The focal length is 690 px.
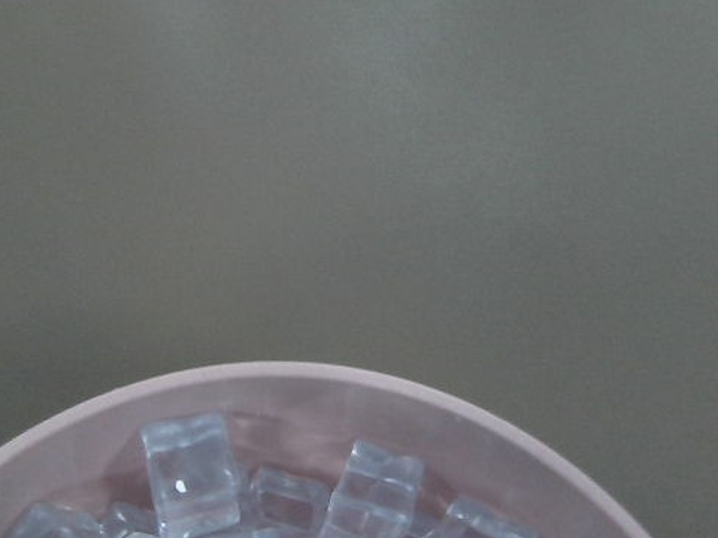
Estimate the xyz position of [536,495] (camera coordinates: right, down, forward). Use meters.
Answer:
(0.058, 0.074, 0.229)

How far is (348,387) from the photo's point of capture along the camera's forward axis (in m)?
0.23

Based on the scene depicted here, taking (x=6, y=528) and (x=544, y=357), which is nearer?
(x=6, y=528)

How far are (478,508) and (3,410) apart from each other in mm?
166

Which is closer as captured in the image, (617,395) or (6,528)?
(6,528)

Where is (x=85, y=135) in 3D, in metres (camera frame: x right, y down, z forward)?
(-0.112, -0.055, 0.280)

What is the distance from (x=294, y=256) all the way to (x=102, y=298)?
74 mm

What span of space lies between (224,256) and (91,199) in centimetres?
5.8

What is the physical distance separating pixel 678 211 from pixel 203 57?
0.21m

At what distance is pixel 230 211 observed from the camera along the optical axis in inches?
10.77

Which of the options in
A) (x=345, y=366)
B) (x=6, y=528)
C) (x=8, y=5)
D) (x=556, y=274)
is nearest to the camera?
(x=6, y=528)

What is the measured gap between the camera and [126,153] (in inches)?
10.98

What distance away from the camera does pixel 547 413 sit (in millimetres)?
256

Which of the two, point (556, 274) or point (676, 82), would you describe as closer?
point (556, 274)

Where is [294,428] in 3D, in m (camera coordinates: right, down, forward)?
(-0.020, 0.049, 0.213)

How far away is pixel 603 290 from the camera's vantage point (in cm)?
27.6

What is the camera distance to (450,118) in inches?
11.72

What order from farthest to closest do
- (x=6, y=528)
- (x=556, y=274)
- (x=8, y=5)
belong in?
(x=8, y=5)
(x=556, y=274)
(x=6, y=528)

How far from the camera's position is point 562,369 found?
26.3 centimetres

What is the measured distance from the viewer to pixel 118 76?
29.1 centimetres

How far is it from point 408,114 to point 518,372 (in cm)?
11.6

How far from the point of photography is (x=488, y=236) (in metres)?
0.28

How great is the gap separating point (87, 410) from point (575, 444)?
6.60 inches
